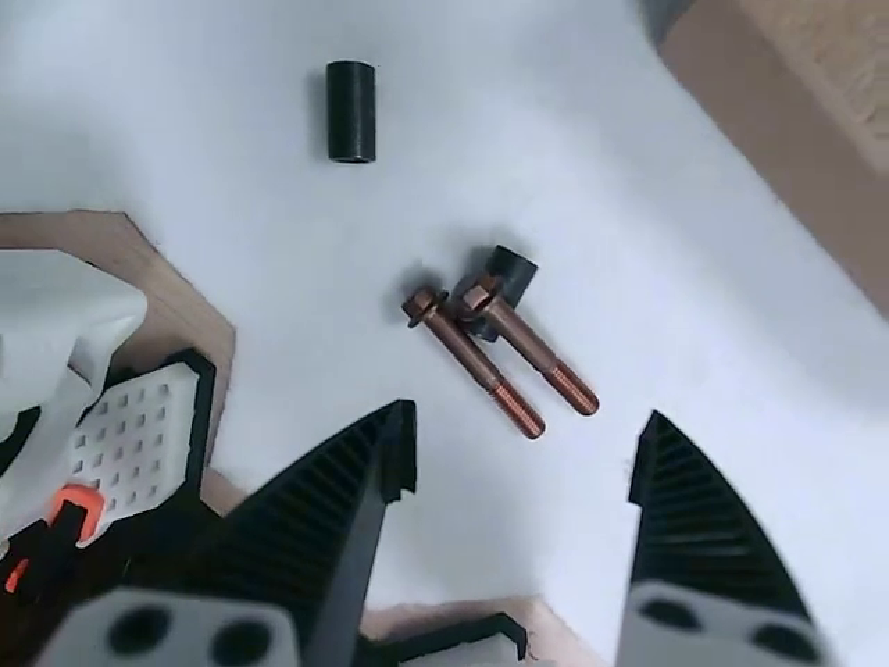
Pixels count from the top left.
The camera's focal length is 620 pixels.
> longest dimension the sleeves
About 3.4 cm.
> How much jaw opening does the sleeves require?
About 1.7 cm.
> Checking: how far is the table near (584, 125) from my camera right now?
About 22.5 cm.
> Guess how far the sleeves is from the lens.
About 21.8 cm.
